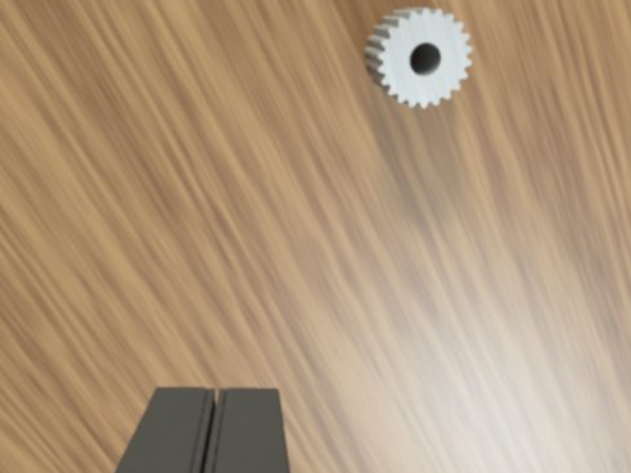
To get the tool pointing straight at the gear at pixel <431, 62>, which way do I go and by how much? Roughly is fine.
5 cm to the right / 5 cm up
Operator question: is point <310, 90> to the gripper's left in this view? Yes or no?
no
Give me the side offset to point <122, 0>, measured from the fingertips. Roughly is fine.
3 cm to the left
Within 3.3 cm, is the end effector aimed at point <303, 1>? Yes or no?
no
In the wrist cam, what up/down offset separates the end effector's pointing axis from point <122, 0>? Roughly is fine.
7 cm up
